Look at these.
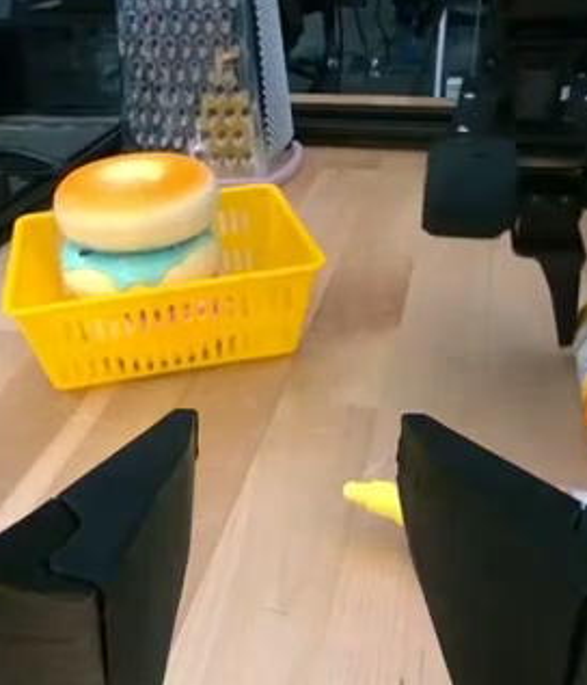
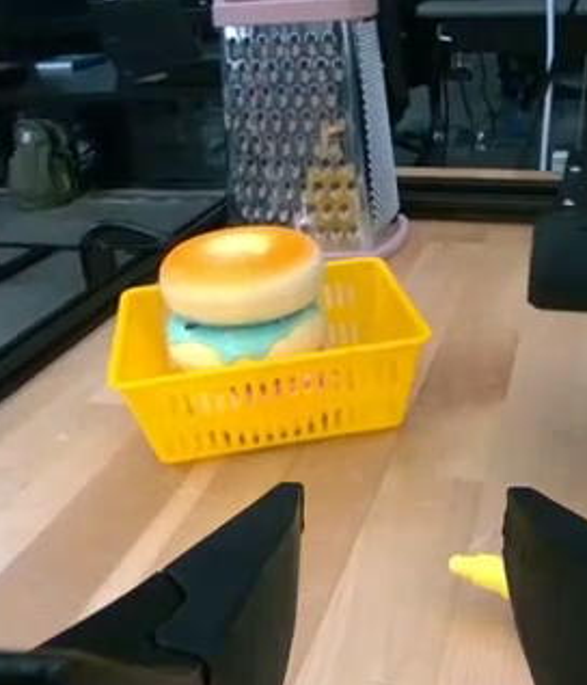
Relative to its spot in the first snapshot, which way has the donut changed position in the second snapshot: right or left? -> right
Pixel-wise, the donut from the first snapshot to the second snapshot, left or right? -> right
